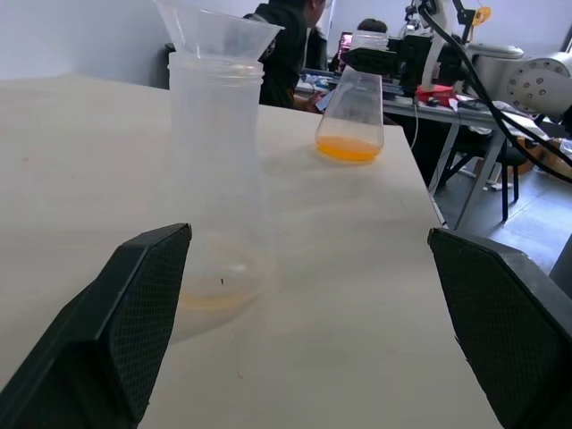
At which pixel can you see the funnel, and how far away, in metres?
(217, 35), 0.129 metres

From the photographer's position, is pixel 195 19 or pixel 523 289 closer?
pixel 523 289

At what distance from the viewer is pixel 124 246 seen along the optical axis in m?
0.076

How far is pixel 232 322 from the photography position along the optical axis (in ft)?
0.613

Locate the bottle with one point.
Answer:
[214,188]

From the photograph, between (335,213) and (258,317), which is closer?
(258,317)

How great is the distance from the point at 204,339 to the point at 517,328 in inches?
5.63

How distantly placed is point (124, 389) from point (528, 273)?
0.257ft

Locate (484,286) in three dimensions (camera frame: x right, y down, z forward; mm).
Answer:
(43, 15, 74)

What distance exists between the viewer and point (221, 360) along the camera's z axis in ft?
0.536

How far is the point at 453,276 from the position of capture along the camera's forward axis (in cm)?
8.8

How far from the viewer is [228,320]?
18.8 cm

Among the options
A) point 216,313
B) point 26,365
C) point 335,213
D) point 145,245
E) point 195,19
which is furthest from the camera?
point 335,213

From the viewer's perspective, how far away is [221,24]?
4.99 inches

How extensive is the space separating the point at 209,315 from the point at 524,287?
15.6 cm

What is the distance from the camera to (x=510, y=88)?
0.368m

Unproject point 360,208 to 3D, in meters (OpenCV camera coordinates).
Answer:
(0.073, -0.007, 0.344)

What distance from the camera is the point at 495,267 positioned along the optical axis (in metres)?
0.071
